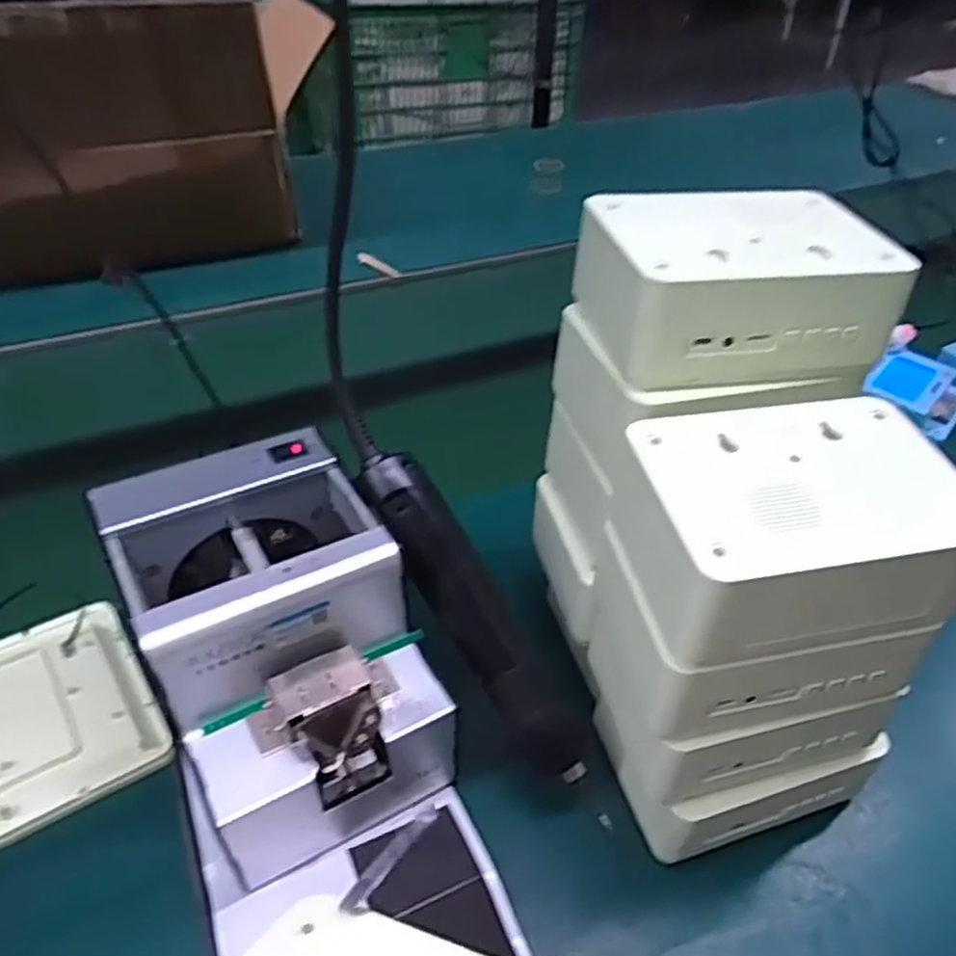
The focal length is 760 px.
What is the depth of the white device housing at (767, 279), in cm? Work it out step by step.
Edges: (571, 284), (919, 275)
Real size ≈ 17.6 cm
Size in pixels = √((919 − 571)² + (284 − 275)²) = 348 px
Depth = focal length × real size ÷ size in pixels = 760 × 17.6 ÷ 348 = 38.4 cm
